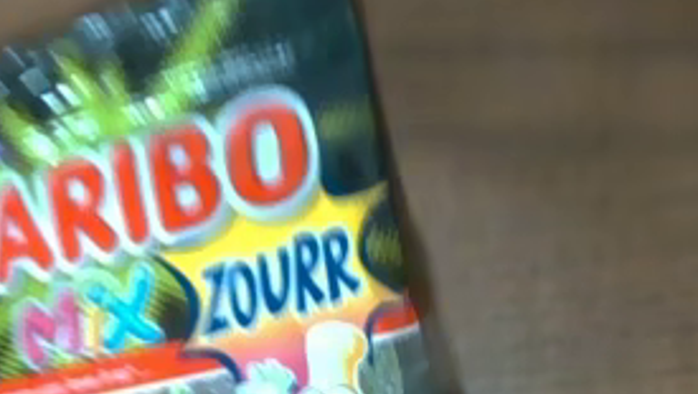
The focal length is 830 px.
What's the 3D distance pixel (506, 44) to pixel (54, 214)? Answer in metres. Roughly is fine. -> 0.09
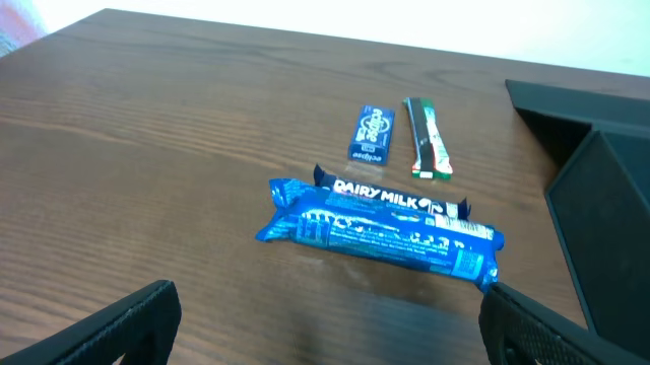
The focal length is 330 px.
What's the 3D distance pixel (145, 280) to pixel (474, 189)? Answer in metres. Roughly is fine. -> 0.30
